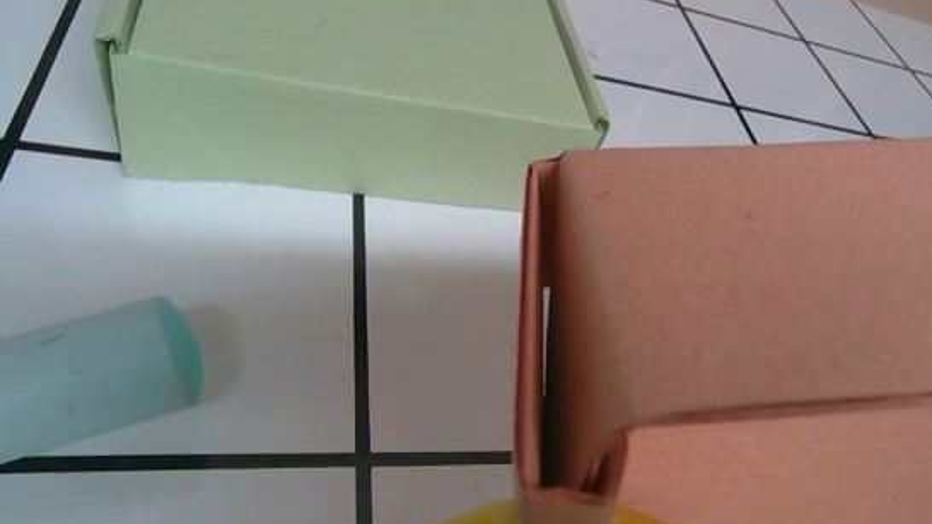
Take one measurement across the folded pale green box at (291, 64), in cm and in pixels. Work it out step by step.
True size ≈ 15.1 cm
Opposite edges: (102, 16), (600, 143)
Size in the image = √((600 − 102)² + (143 − 16)²) = 514 px
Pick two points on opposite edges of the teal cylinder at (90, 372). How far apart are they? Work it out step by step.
True size ≈ 2.4 cm
Opposite edges: (77, 319), (107, 433)
Size in the image = √((107 − 77)² + (433 − 319)²) = 118 px
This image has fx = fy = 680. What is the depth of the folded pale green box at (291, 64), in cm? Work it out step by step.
Depth = focal length × true size / size in the image = 680 × 15.1 / 514 = 20.0 cm
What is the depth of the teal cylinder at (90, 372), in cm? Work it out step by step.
Depth = focal length × true size / size in the image = 680 × 2.4 / 118 = 13.8 cm
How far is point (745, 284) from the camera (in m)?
0.06
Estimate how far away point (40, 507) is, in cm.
14.1
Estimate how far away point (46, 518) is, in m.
0.14
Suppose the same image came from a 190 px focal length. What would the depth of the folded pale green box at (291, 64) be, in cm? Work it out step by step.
Depth = focal length × true size / size in the image = 190 × 15.1 / 514 = 5.6 cm
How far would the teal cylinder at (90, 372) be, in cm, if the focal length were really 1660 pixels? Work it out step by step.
Depth = focal length × true size / size in the image = 1660 × 2.4 / 118 = 33.8 cm
